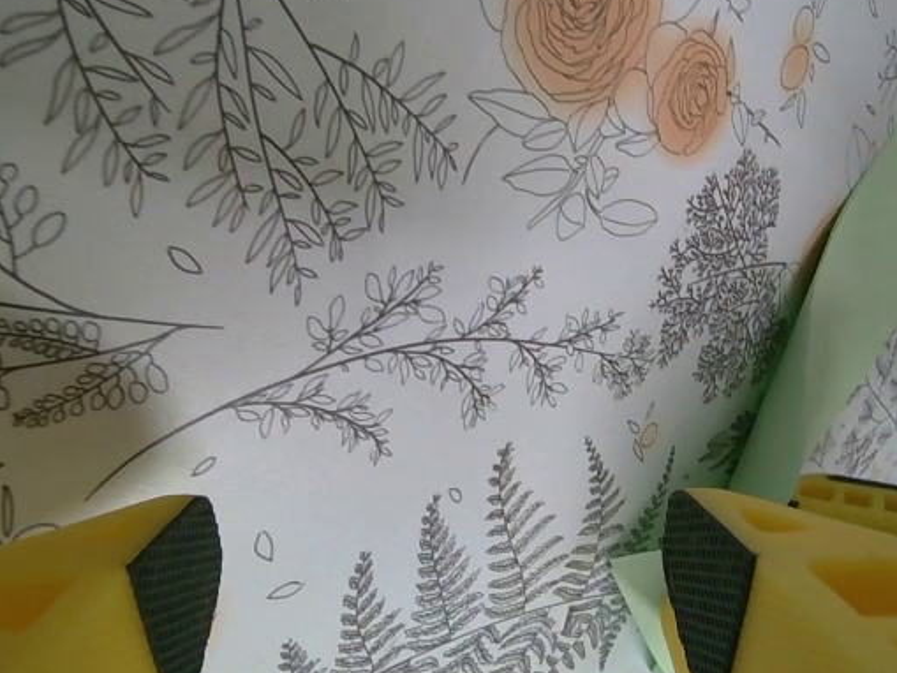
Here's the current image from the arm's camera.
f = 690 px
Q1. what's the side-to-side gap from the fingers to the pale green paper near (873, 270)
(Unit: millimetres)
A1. Roughly 158 millimetres right.

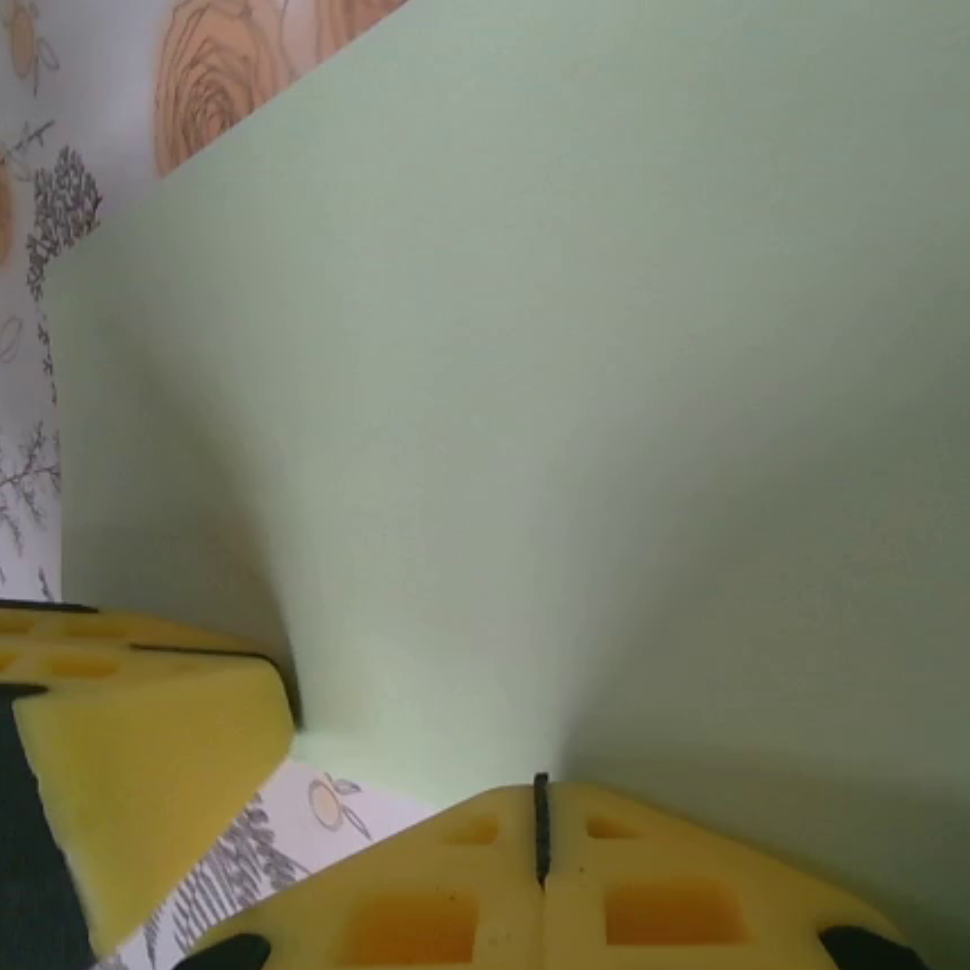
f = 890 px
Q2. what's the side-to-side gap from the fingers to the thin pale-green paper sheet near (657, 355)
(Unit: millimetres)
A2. Roughly 11 millimetres right.

